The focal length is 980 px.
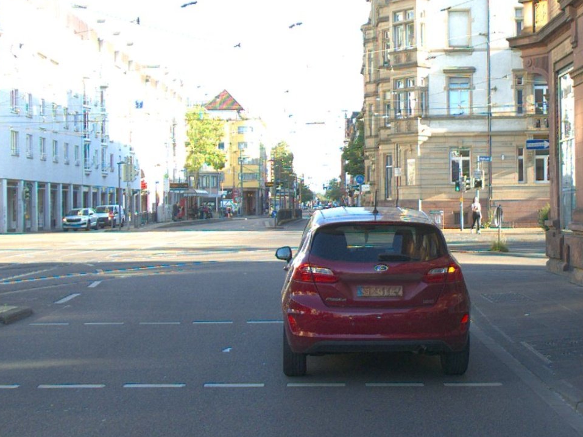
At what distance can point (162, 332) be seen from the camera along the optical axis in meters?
12.1

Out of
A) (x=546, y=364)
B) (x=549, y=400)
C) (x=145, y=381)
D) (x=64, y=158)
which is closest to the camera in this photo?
(x=549, y=400)

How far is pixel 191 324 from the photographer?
41.9 ft

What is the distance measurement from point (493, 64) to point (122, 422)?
2091 inches

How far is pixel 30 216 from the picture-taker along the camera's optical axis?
74.0 m

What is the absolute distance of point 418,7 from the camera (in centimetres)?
5783

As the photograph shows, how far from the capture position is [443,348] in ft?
26.6

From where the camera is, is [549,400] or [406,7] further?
[406,7]

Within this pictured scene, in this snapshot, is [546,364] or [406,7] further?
[406,7]

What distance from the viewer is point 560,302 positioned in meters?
14.0

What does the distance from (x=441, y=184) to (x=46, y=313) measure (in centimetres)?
4625

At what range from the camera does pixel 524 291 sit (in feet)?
51.0

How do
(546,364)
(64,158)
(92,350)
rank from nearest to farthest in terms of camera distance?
(546,364) < (92,350) < (64,158)

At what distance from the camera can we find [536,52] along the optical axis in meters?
20.5

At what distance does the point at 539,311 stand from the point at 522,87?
4616 cm

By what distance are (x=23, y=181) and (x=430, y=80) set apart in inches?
1179

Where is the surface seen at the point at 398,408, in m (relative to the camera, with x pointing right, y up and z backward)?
(0.86, -1.45, -7.87)

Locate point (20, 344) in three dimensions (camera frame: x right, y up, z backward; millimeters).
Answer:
(-2940, -1312, -11195)

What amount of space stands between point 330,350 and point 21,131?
65.2 meters

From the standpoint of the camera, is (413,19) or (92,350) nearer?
(92,350)

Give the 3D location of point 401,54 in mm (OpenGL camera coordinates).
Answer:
(6564, 9408, -58691)

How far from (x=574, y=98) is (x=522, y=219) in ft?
137

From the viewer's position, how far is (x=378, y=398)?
314 inches
